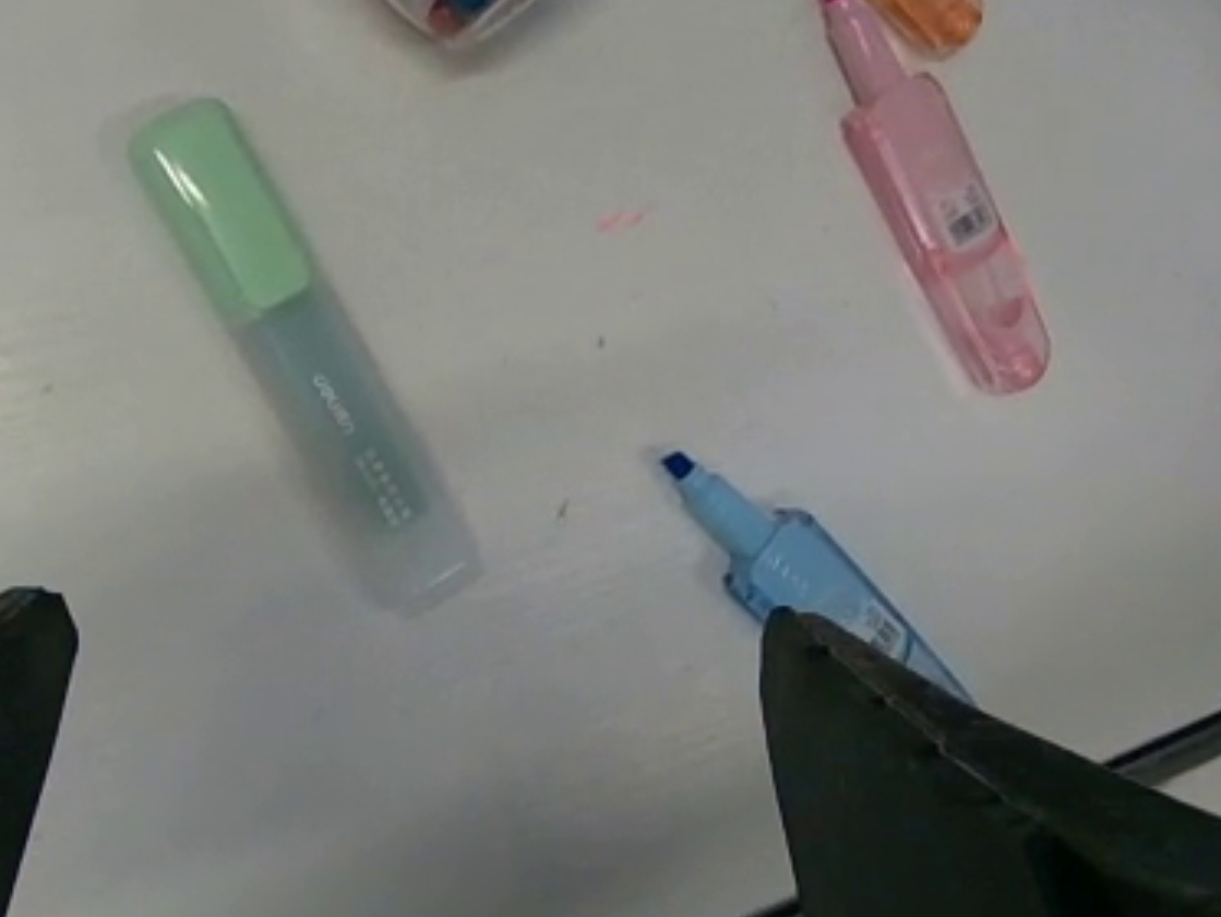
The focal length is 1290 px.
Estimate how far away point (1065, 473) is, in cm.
34.3
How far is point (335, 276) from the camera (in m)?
0.283
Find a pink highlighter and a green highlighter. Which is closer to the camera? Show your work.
Pink highlighter: at (905, 139), depth ≈ 31.6 cm
Green highlighter: at (201, 171), depth ≈ 26.3 cm
Compare the depths: 26.3 < 31.6
Answer: green highlighter
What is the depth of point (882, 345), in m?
0.326
